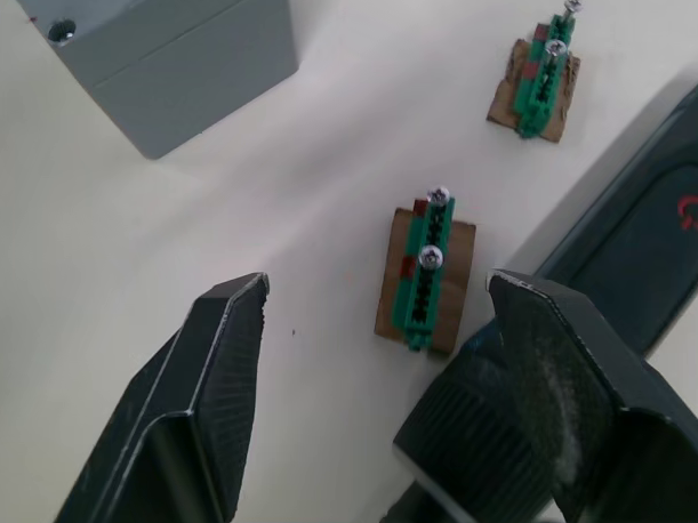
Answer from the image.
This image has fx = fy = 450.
depth to point (555, 209): 15.7 centimetres
depth reading for point (386, 324): 14.1 centimetres
distance between point (555, 280) and point (555, 209): 4.5 centimetres
